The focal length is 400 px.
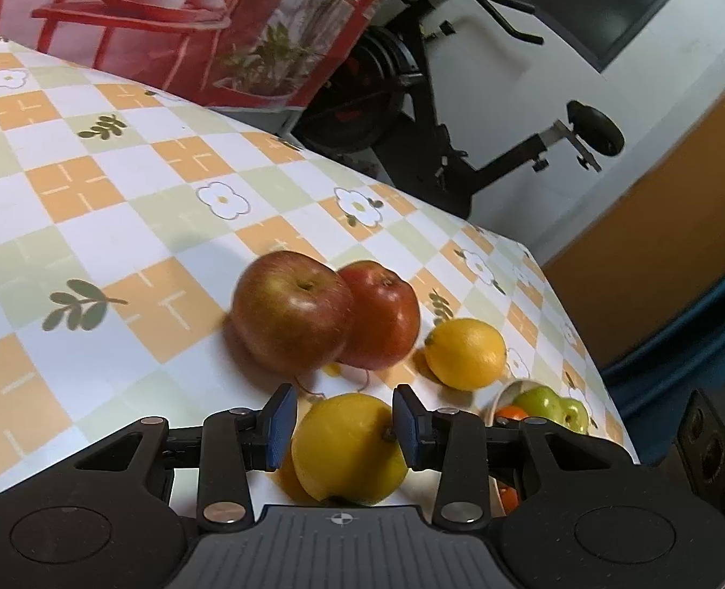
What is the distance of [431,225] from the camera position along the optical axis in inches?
18.99

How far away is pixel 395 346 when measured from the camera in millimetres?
241

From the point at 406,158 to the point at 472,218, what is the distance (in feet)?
1.347

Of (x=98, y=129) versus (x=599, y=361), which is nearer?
(x=98, y=129)

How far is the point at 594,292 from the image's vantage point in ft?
2.832

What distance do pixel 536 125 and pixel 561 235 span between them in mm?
414

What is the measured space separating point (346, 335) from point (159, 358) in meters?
0.098

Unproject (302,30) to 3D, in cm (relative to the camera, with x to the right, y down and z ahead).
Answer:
(-15.0, -70.3, 89.9)

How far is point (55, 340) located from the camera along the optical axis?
0.490 ft

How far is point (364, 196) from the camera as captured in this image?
0.426 metres

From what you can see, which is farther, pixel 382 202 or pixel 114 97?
pixel 382 202

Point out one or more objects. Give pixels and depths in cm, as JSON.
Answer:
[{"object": "big yellow lemon", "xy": [349, 448], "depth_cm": 14.4}]

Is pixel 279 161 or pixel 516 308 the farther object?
pixel 516 308

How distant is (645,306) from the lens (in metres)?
0.803

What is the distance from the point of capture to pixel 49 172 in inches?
7.69

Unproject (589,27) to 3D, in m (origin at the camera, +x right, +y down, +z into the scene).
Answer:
(0.871, -1.006, 1.088)

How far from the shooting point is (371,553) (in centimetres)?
5.1

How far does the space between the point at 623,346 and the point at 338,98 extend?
1165mm
